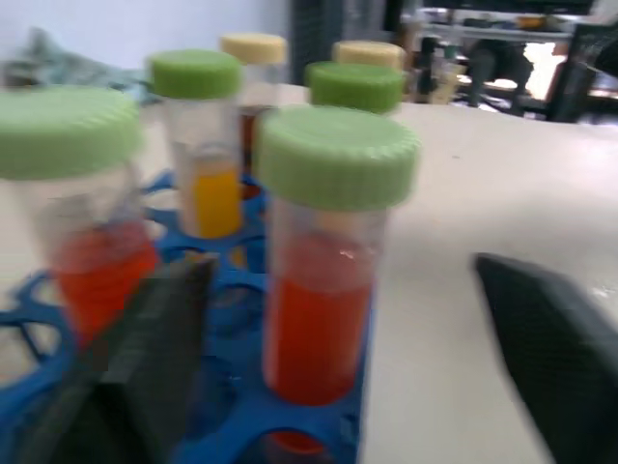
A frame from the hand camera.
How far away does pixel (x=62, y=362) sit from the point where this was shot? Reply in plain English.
Approximately 114 mm.
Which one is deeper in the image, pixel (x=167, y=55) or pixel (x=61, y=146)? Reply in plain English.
Pixel (x=167, y=55), I'd say.
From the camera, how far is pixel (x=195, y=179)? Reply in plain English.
I'd estimate 160 mm.
